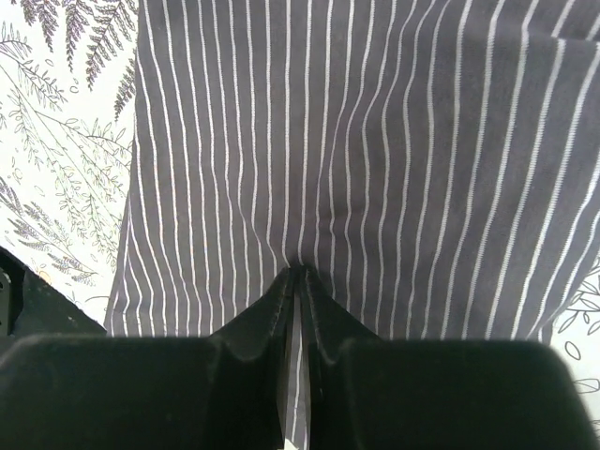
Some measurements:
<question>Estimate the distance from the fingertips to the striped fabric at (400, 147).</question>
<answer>Approximately 6.3 cm.</answer>
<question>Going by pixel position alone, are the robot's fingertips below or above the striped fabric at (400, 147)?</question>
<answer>Below.</answer>
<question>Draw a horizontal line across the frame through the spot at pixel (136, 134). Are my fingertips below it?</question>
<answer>Yes.</answer>
